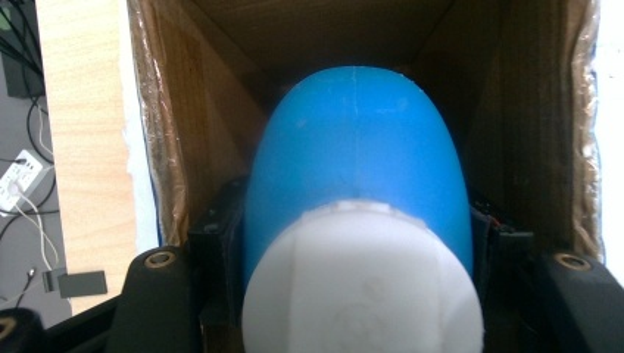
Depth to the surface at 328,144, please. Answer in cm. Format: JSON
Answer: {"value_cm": 7.0}
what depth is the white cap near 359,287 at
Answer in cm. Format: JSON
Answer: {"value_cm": 5.3}
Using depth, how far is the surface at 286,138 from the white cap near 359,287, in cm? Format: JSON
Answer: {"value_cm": 3.8}
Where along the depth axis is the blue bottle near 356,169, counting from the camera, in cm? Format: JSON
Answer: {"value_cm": 6.8}
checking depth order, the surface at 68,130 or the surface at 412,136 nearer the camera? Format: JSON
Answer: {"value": "surface at 412,136"}
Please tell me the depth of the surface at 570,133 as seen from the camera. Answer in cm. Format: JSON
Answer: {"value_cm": 6.8}
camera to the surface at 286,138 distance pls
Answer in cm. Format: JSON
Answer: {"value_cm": 7.6}
